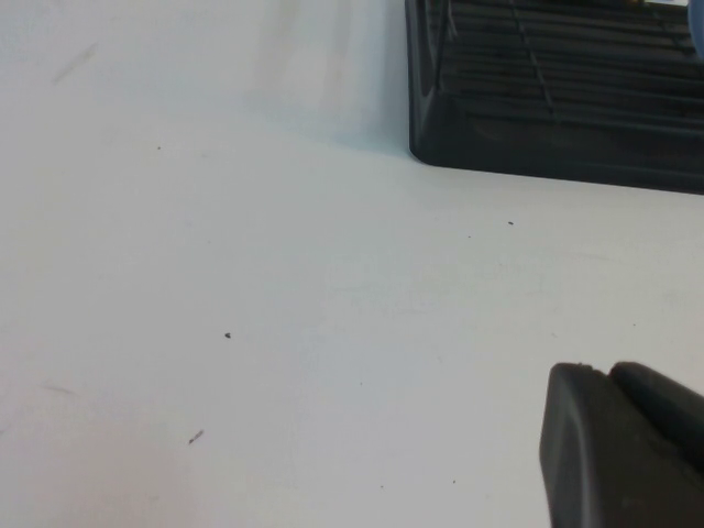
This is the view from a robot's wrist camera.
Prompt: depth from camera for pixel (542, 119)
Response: 0.418 meters

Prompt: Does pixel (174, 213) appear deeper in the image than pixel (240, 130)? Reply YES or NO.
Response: NO

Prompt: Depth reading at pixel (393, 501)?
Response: 0.246 meters

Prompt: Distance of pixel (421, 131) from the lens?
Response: 0.418 meters

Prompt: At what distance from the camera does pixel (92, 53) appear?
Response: 0.523 meters

